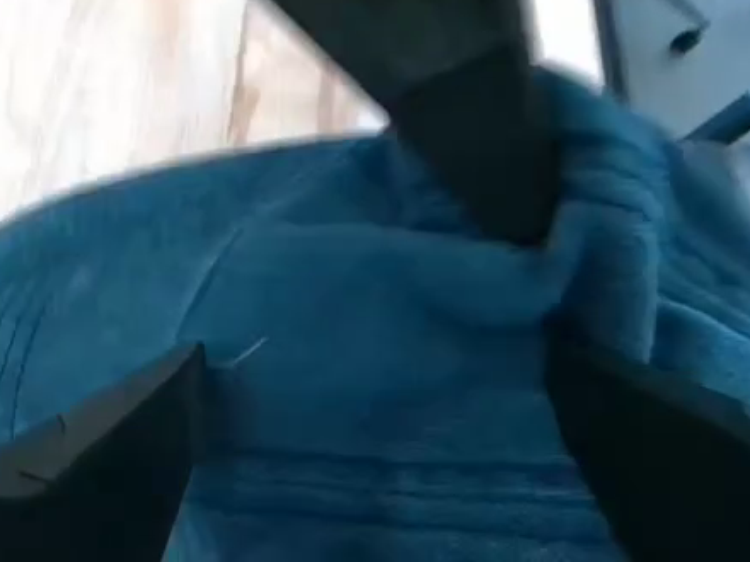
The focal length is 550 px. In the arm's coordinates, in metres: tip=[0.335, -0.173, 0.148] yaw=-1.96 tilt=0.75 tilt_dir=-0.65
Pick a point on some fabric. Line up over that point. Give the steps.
Fabric: at (411, 297)
Spot straight below the gripper: (367, 359)
Offset right in the picture ≈ 0.008 m
Offset up in the picture ≈ 0.012 m
Picture right, in the arm's axes = (cos(yaw), sin(yaw)) = (cos(-1.96), sin(-1.96)) = (-0.379, -0.925)
Picture up, in the arm's axes = (-sin(yaw), cos(yaw)) = (0.925, -0.379)
Move = offset right × picture right + offset up × picture up = 0.008 × (-0.379, -0.925) + 0.012 × (0.925, -0.379) = (0.008, -0.012) m
Goal = tip + move = (0.335, -0.173) + (0.008, -0.012) = (0.343, -0.185) m
Distance to move = √(0.008² + (-0.012)²) = 0.014 m
Lined up already (within 0.02 m)? 0.014 < 0.02, so yes
